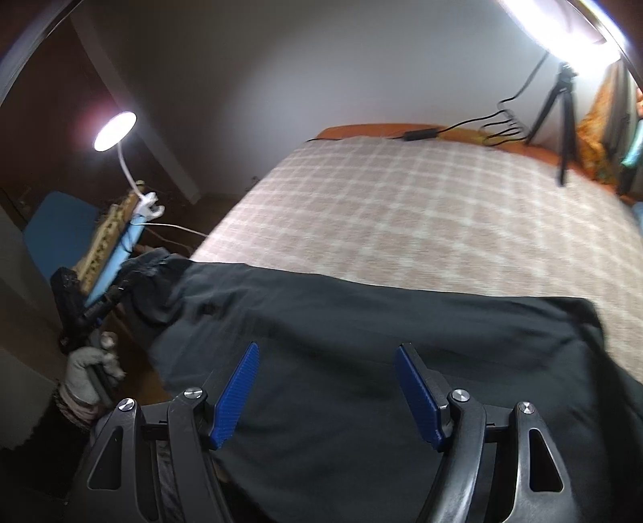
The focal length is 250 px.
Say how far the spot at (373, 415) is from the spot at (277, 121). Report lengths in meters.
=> ~0.785 m
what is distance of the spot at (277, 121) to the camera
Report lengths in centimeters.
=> ~65.0 cm
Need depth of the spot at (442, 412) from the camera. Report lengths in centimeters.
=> ~6.5 cm
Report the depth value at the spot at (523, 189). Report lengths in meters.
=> ~0.241 m
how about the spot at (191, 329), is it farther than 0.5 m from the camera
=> no
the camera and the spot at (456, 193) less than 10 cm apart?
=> no
